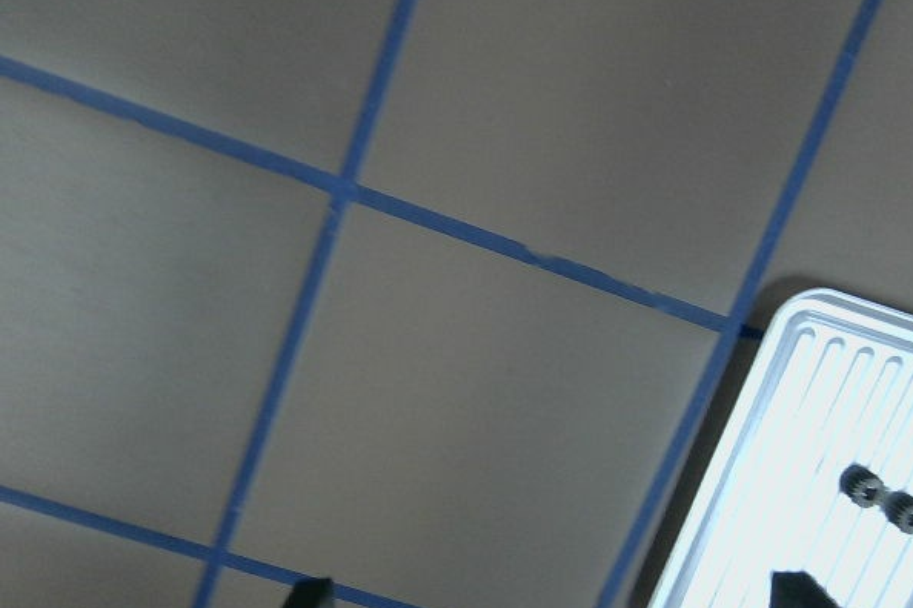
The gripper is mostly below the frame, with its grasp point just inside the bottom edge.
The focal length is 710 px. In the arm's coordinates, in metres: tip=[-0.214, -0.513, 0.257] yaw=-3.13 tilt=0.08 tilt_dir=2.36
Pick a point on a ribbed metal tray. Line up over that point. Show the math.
Ribbed metal tray: pixel (858, 381)
Going straight down, the gripper lands at: (490, 358)
Offset right in the picture ≈ 0.223 m
Offset up in the picture ≈ -0.023 m
Picture right, in the arm's axes = (cos(yaw), sin(yaw)) = (cos(-3.13), sin(-3.13)) = (-1.000, -0.012)
Picture up, in the arm's axes = (-sin(yaw), cos(yaw)) = (0.012, -1.000)
Move = offset right × picture right + offset up × picture up = 0.223 × (-1.000, -0.012) + (-0.023) × (0.012, -1.000) = (-0.223, 0.020) m
Goal = tip + move = (-0.214, -0.513) + (-0.223, 0.020) = (-0.437, -0.493) m
Distance to move = √((-0.223)² + 0.020²) = 0.224 m
Lined up before the move (within 0.02 m)? 0.224 ≥ 0.02, so no
